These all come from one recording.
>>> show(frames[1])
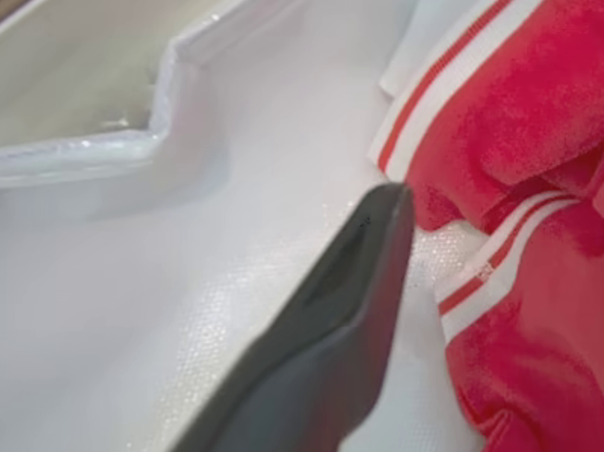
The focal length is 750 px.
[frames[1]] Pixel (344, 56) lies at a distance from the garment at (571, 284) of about 8.1 cm.
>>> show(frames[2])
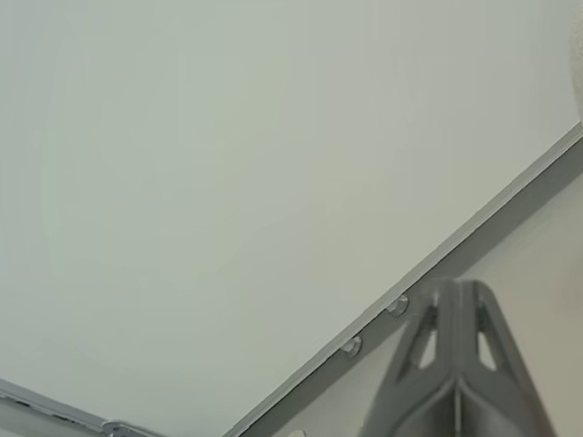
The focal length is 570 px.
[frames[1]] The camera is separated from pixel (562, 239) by 17.6 cm.
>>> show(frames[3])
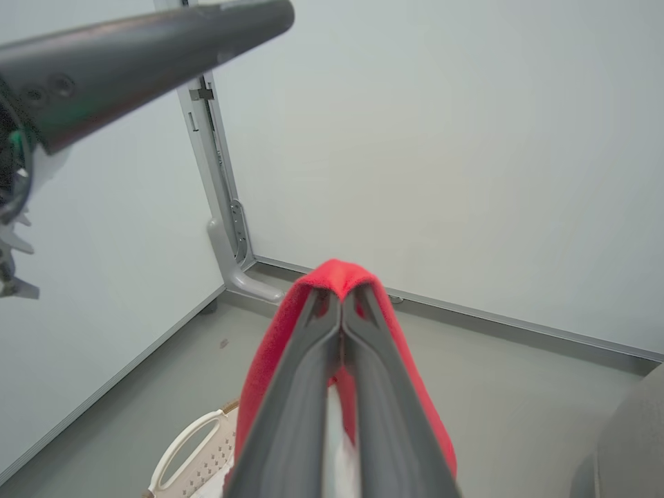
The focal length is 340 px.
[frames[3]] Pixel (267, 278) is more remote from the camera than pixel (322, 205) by 21.9 cm.
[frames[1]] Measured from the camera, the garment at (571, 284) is 17.2 cm away.
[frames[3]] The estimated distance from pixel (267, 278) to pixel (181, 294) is 29.0 cm.
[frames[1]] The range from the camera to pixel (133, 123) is 17.7 cm.
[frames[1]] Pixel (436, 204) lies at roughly 20.9 cm from the camera.
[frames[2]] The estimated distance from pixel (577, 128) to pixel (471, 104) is 14.5 cm.
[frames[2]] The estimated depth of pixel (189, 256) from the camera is 76.4 cm.
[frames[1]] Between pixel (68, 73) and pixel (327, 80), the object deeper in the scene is pixel (327, 80).
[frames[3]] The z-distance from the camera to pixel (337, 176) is 68.7 cm.
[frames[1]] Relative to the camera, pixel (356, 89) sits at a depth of 19.9 cm.
